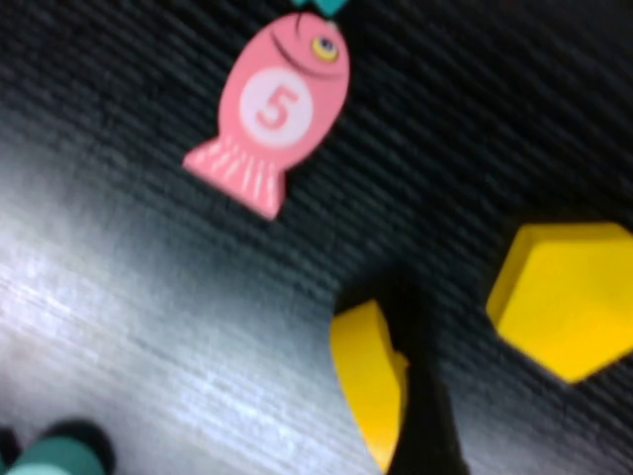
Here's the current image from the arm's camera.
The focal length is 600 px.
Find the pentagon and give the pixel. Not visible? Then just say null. <569, 297>
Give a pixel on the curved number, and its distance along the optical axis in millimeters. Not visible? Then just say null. <368, 381>, 133 millimetres
